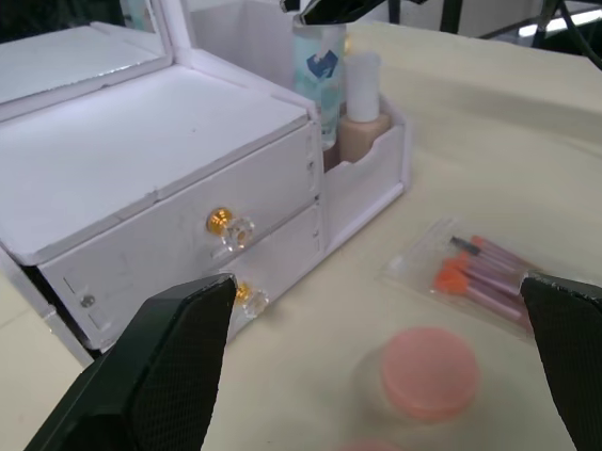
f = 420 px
> Would tapping the pink sponge from the left move it closer to the middle of the image?
No
> Would tapping the pink sponge from the right move it closer to the middle of the image?
Yes
